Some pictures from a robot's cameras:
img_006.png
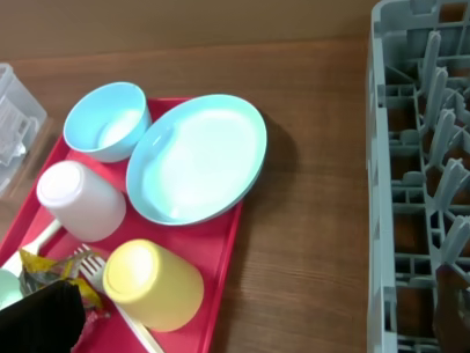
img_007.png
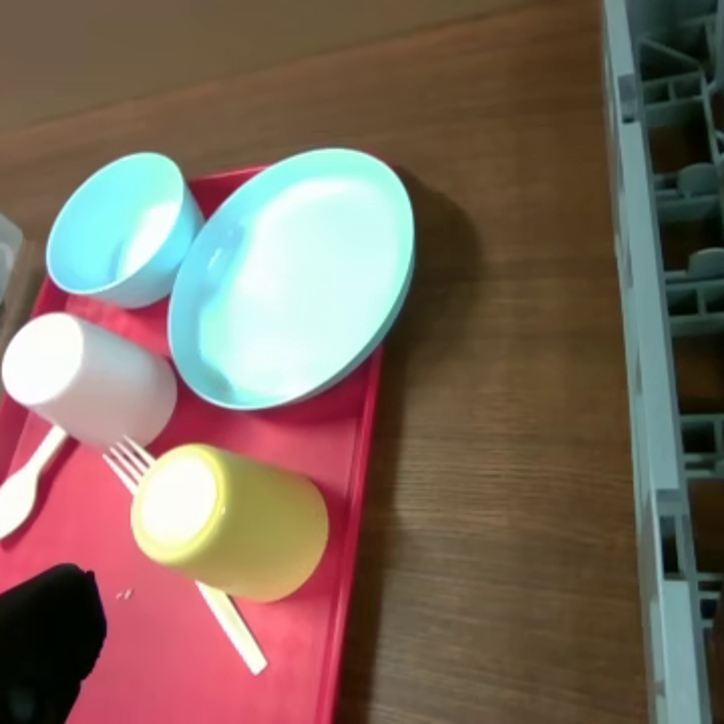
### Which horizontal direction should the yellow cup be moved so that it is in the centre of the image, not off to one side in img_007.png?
Right

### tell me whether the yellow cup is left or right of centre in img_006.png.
Left

